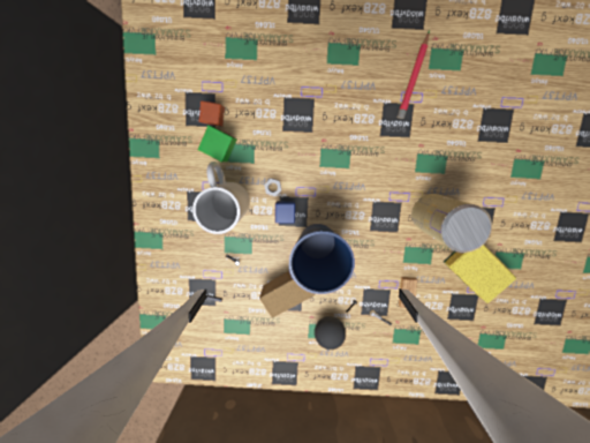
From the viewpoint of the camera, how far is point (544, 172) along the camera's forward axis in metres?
0.507

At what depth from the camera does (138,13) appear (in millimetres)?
469

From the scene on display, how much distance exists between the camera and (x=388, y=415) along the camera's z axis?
81.0 centimetres

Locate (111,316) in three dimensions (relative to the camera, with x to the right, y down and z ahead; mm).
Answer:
(-482, 249, 808)

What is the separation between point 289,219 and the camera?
1.635ft

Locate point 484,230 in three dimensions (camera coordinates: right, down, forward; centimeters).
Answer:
(24.9, 1.1, 40.5)

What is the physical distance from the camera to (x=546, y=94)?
1.583ft

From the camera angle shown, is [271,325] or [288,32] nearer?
[288,32]

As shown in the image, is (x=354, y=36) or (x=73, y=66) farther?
(x=73, y=66)

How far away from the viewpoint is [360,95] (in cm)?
48.8

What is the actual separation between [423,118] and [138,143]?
465 millimetres

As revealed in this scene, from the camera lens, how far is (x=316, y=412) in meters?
0.809

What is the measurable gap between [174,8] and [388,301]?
0.593 m

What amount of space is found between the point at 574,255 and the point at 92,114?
1.000 metres

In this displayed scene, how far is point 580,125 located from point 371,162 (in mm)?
333

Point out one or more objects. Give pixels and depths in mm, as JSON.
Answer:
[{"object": "cube", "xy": [217, 144], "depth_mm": 467}, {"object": "box", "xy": [282, 294], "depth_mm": 503}, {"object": "mug", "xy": [219, 203], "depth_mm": 523}, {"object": "block", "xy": [285, 211], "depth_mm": 496}, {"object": "can", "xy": [452, 222], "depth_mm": 403}, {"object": "cup", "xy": [322, 260], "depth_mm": 531}]

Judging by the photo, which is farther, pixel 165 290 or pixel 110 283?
pixel 110 283

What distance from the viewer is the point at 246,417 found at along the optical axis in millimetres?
783
